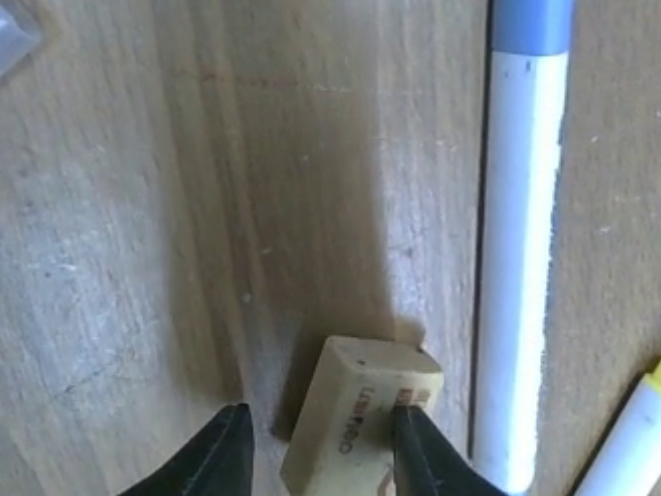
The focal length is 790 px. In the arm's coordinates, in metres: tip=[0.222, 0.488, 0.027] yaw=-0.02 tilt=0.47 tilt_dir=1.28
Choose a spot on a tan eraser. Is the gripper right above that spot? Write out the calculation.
Tan eraser: pixel (336, 466)
Spot straight below the gripper: (320, 423)
Offset right in the picture ~ 0.003 m
Offset up in the picture ~ -0.008 m
Picture right, in the arm's axes = (cos(yaw), sin(yaw)) = (cos(-0.02), sin(-0.02)) = (1.000, -0.020)
Picture up, in the arm's axes = (-sin(yaw), cos(yaw)) = (0.020, 1.000)
Move = offset right * picture right + offset up * picture up = 0.003 * (1.000, -0.020) + (-0.008) * (0.020, 1.000) = (0.003, -0.008) m
New position = tip + move = (0.222, 0.488) + (0.003, -0.008) = (0.225, 0.480) m
Distance to move = sqrt(0.003**2 + (-0.008)**2) = 0.009 m
Lined up (within 0.02 m)? 0.009 < 0.02, so yes
